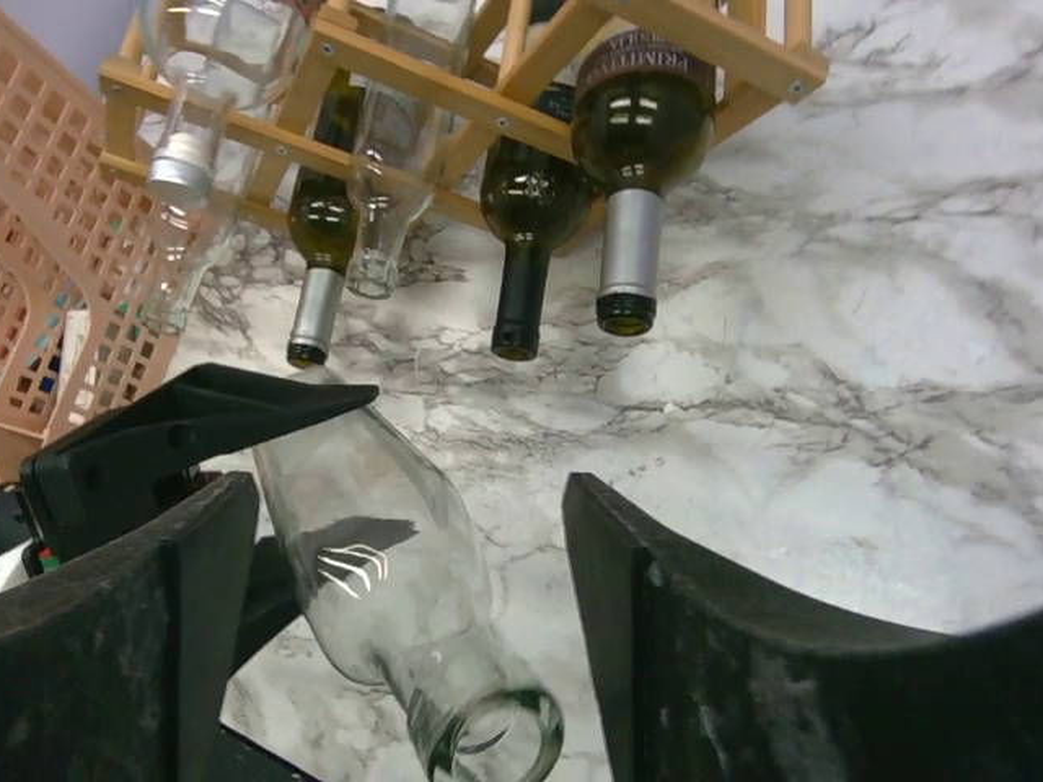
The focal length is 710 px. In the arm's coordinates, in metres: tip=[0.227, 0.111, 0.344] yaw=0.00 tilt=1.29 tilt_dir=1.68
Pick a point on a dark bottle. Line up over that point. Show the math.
Dark bottle: at (321, 220)
Going straight down, the gripper lands at: (632, 620)
Error right in the image: about -0.171 m
Error up in the image: about 0.269 m
Image right, in the arm's axes = (cos(yaw), sin(yaw)) = (cos(0.00), sin(0.00)) = (1.000, 0.000)
Image up, in the arm's axes = (-sin(yaw), cos(yaw)) = (0.000, 1.000)
Move = error right * image right + error up * image up = -0.171 * (1.000, 0.000) + 0.269 * (0.000, 1.000) = (-0.171, 0.269) m
Goal = tip + move = (0.227, 0.111) + (-0.171, 0.269) = (0.056, 0.380) m
Length of the move = sqrt((-0.171)^2 + 0.269^2) = 0.319 m
Lined up to begin with (within 0.02 m)? 0.319 >= 0.02, so no
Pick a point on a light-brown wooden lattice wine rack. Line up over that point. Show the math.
Light-brown wooden lattice wine rack: at (773, 72)
Going straight down, the gripper lands at: (632, 620)
Error right in the image: about 0.116 m
Error up in the image: about 0.231 m
Image right, in the arm's axes = (cos(yaw), sin(yaw)) = (cos(0.00), sin(0.00)) = (1.000, 0.000)
Image up, in the arm's axes = (-sin(yaw), cos(yaw)) = (0.000, 1.000)
Move = error right * image right + error up * image up = 0.116 * (1.000, 0.000) + 0.231 * (0.000, 1.000) = (0.116, 0.231) m
Goal = tip + move = (0.227, 0.111) + (0.116, 0.231) = (0.343, 0.342) m
Length of the move = sqrt(0.116^2 + 0.231^2) = 0.258 m
Lined up to begin with (within 0.02 m)? 0.258 >= 0.02, so no
